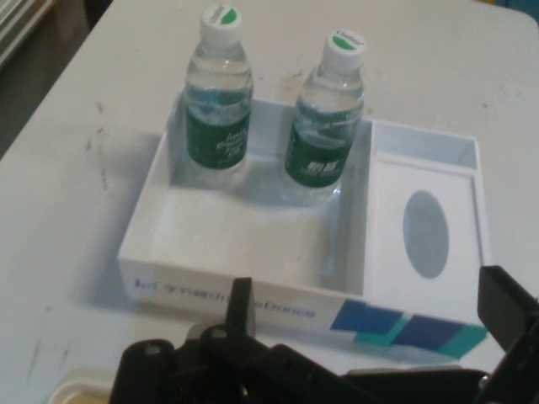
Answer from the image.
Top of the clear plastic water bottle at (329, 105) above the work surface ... 18.6 cm
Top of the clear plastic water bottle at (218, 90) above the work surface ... 18.3 cm
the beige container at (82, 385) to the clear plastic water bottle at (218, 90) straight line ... 25.3 cm
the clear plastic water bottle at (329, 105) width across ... 5.5 cm
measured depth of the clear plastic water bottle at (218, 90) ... 42.3 cm
